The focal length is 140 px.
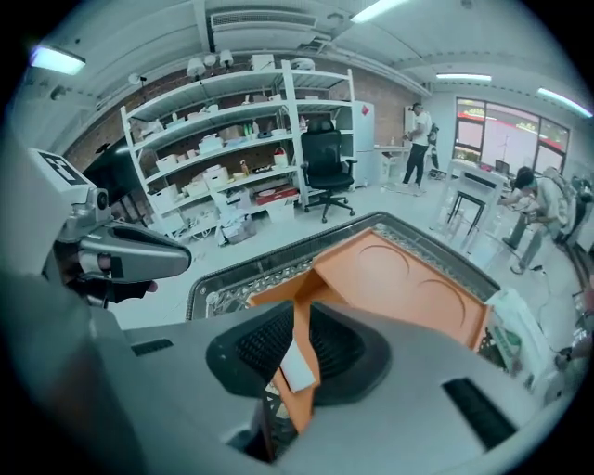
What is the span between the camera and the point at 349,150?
207.5cm

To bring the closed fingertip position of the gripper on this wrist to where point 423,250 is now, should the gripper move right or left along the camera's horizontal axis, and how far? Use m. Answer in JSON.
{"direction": "right", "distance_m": 0.324}

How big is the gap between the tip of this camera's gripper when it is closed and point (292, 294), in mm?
141

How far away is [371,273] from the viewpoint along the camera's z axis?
0.191 metres

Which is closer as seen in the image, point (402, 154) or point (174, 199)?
point (174, 199)

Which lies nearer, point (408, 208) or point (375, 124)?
point (408, 208)

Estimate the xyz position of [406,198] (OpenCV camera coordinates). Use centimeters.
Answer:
(167.3, -54.0, 193.2)

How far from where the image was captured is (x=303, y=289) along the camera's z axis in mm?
239

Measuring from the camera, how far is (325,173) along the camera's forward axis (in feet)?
5.773

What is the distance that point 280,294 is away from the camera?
0.222m

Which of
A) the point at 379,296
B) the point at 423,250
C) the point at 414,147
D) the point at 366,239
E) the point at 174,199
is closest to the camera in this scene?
the point at 379,296

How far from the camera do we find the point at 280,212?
5.772ft

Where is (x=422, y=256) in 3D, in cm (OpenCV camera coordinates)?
(30.2, 6.1, 28.5)

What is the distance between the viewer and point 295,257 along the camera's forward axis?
358 mm

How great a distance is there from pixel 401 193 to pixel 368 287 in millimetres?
2642

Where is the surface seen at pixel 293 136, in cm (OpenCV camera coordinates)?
(-10.9, -119.9, 155.6)

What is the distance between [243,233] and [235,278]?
134.0 centimetres

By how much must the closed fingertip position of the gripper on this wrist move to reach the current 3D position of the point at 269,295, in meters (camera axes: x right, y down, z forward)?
(-0.046, 0.049, 0.106)

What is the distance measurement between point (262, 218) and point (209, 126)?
1555 mm

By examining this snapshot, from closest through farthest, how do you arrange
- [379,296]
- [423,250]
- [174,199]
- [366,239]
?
1. [379,296]
2. [366,239]
3. [423,250]
4. [174,199]

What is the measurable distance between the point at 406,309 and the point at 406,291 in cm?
2.7

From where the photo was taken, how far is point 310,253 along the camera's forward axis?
0.359 metres

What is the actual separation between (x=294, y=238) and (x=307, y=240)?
112.5 cm

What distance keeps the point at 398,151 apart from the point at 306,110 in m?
2.202

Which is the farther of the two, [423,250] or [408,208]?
[408,208]

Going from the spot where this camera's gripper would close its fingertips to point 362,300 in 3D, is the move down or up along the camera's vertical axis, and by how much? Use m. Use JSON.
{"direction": "down", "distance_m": 0.033}

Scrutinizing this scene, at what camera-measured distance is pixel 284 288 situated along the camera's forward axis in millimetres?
219
